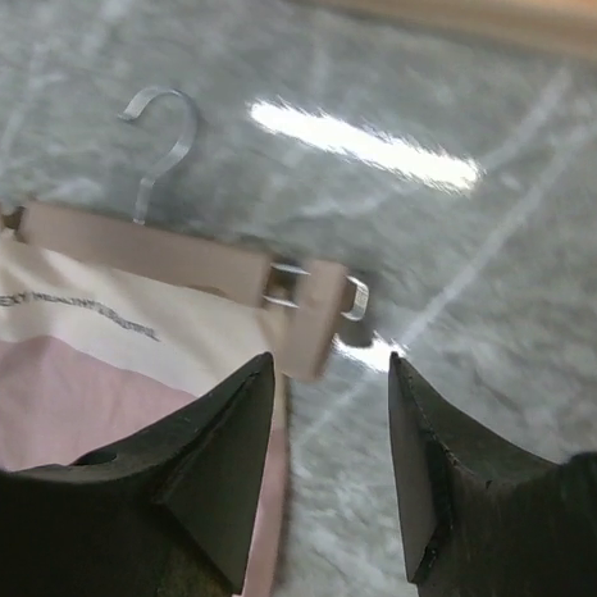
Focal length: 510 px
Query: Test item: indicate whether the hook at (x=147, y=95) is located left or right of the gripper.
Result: Left
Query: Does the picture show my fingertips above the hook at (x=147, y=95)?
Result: No
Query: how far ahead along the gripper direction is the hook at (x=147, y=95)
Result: Approximately 20.0 cm
